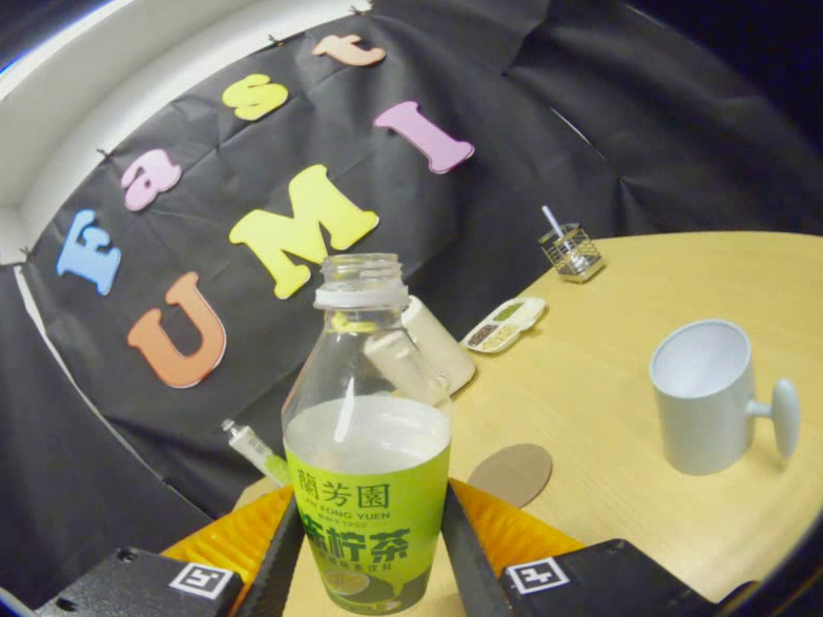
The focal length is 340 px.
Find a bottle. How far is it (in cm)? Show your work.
Pixel: (367, 404)
Edge pixels: (283, 434), (450, 434)
Apparent size = 450 - 283 = 167 px
Physical size ~ 5.1 cm
Depth = focal length * physical size / apparent size = 340 * 5.1 / 167 = 10.4 cm
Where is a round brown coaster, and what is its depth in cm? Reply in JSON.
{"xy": [512, 475], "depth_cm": 29.4}
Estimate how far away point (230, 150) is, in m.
0.763
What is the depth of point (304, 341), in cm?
84.6
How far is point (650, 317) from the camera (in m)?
0.323
